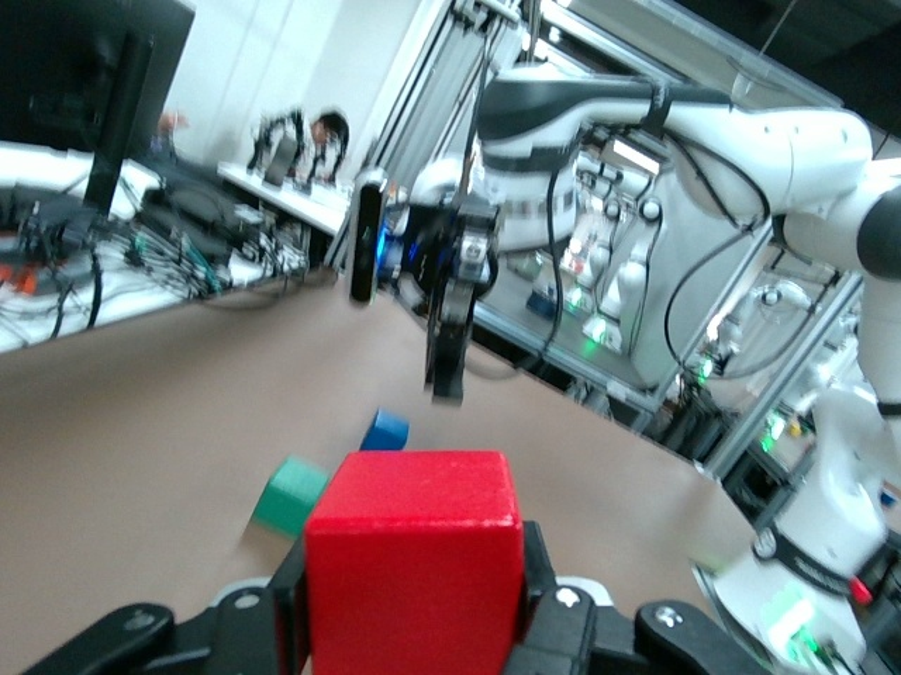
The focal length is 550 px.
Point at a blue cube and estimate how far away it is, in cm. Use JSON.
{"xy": [383, 432], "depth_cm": 70.4}
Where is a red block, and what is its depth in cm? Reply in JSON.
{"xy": [410, 564], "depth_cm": 12.1}
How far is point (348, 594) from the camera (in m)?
0.123
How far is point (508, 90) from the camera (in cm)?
47.8
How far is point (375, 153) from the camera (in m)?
1.446
